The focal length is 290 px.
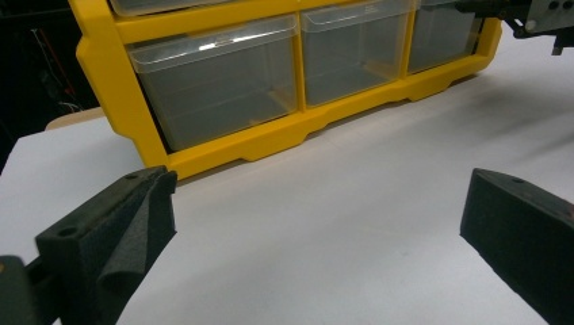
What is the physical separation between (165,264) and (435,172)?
0.201m

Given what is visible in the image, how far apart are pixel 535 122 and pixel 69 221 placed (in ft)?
1.138

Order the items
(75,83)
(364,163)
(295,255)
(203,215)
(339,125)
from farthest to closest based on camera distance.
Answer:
(75,83) > (339,125) > (364,163) > (203,215) > (295,255)

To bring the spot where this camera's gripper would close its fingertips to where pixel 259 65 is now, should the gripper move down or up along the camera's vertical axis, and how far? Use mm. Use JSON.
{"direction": "up", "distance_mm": 82}

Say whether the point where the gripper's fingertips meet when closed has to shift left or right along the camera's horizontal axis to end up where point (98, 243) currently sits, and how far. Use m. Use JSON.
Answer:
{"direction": "left", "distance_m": 0.048}

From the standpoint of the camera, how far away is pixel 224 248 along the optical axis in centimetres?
18.4

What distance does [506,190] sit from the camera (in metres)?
0.075

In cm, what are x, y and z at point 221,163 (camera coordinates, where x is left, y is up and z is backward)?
(5.4, 0.0, -24.3)

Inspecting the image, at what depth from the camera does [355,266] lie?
0.545 feet

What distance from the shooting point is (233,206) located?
0.703 ft

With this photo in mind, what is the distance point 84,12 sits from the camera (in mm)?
156

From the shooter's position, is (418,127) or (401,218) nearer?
(401,218)

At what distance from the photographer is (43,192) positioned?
24.7 centimetres

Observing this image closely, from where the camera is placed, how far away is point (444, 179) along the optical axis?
218mm

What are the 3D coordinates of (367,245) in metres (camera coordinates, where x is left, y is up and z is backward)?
(-0.048, -0.050, -0.177)

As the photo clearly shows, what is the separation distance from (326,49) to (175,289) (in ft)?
0.686

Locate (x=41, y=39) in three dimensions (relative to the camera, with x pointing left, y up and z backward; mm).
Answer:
(932, 465, -1105)

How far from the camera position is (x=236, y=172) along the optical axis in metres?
0.247

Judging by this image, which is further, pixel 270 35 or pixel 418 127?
pixel 418 127

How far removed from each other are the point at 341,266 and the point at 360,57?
0.190 metres

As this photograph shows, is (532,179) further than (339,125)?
No

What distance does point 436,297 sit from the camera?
148 mm

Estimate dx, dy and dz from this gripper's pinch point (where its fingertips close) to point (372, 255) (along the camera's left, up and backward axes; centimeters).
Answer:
(-4.0, -4.7, -5.8)

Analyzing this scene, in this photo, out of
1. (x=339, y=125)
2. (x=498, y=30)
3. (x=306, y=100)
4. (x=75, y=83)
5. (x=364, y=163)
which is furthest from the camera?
(x=75, y=83)

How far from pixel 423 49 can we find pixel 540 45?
25.7cm

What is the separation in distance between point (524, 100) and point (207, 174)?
1.065ft

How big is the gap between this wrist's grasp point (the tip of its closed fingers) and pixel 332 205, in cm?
9.8
